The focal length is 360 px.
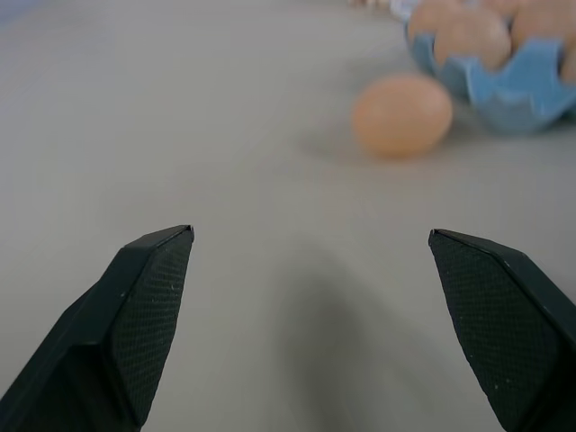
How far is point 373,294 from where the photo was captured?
12.1cm

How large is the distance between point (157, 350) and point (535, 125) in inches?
7.81

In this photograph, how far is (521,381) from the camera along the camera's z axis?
0.212ft

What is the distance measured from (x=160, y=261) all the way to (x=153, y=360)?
20mm

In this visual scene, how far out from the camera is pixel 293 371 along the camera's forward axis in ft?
0.345

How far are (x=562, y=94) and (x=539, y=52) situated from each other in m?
0.027

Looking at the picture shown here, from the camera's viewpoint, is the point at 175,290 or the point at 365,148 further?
the point at 365,148

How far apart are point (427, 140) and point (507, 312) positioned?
108 millimetres

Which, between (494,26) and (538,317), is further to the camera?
(494,26)

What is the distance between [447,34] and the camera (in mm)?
221

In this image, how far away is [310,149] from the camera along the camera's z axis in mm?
195

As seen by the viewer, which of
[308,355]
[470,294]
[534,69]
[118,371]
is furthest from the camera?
[534,69]

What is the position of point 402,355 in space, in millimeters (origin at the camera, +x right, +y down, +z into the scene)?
(34, 41, 103)

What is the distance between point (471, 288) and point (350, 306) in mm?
45

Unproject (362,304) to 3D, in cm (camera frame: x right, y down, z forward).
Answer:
(2.5, 2.9, 11.9)

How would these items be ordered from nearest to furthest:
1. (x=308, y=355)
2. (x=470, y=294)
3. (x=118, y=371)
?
1. (x=118, y=371)
2. (x=470, y=294)
3. (x=308, y=355)

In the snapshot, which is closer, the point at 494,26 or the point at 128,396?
the point at 128,396

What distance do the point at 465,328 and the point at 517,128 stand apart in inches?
5.71

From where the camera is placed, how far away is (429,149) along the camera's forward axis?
18.5 centimetres

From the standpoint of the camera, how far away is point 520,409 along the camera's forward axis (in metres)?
0.065

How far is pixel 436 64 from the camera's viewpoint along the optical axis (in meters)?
0.233

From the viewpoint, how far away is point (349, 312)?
0.117 metres

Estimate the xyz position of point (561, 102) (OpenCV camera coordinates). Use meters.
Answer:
(0.140, -0.059, 0.179)
